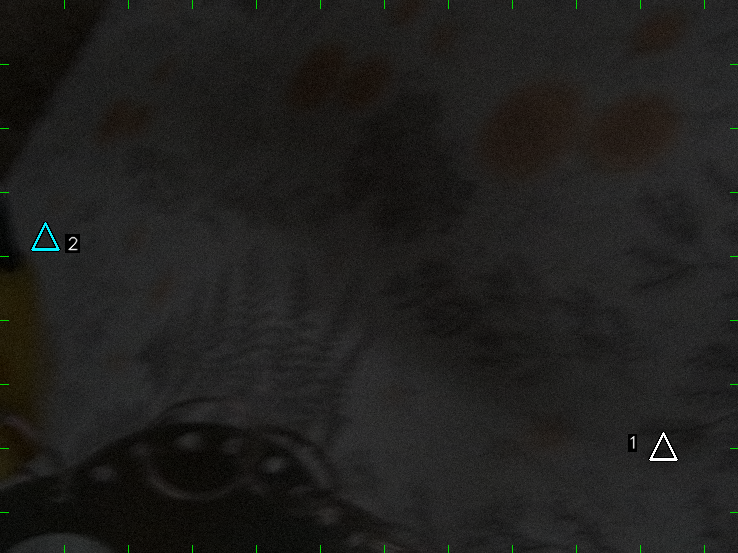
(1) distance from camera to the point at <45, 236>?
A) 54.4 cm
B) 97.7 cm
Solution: A
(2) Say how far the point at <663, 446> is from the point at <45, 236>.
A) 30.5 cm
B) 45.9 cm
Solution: B
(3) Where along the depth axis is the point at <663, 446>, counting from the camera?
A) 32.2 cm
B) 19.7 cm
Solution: B
